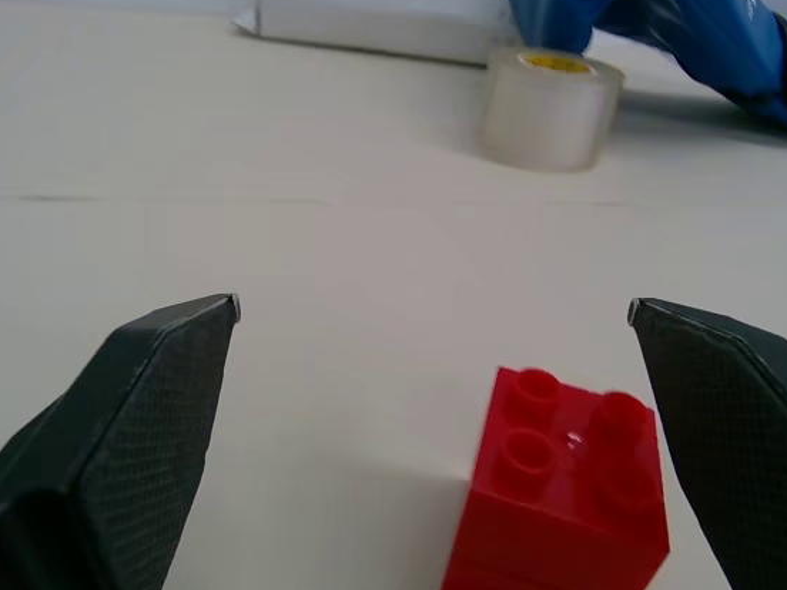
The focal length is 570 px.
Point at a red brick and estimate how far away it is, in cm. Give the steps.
Position in the image: (556, 510)
Opposite edges: (470, 484), (668, 535)
Apparent size = √((668 - 470)² + (535 - 484)²) = 204 px
Actual size ≈ 3.2 cm
Distance = focal length × actual size / apparent size = 570 × 3.2 / 204 = 8.9 cm
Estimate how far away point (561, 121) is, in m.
0.322
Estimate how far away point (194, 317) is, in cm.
8.1
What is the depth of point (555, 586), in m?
0.101
